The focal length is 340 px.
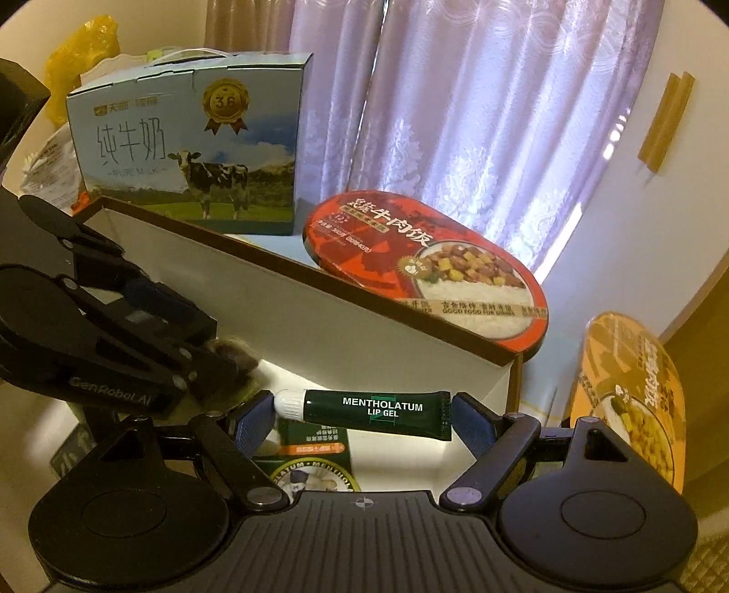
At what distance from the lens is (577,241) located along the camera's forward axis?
88.0 centimetres

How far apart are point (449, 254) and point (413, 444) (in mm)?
145

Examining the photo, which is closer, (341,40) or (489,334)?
(489,334)

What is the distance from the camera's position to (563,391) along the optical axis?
11.15 inches

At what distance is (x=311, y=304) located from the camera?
0.192m

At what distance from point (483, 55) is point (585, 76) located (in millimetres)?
329

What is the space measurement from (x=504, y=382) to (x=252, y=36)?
1.693 m

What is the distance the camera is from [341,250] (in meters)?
0.236

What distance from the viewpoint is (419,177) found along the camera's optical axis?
1173mm

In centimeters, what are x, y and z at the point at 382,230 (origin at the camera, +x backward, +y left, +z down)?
(-25.7, -1.5, -6.4)

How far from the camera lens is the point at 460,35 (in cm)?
77.9

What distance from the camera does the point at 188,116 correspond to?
0.256 meters

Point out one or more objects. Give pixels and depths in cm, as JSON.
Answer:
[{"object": "lip gel tube", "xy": [378, 411], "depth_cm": 12.4}]

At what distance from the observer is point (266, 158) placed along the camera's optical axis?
304 mm

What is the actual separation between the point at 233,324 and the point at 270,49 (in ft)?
4.455

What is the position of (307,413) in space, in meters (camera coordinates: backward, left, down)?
(-0.126, 0.021, 0.038)

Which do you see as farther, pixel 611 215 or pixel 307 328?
pixel 611 215

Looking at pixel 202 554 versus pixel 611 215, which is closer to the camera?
pixel 202 554
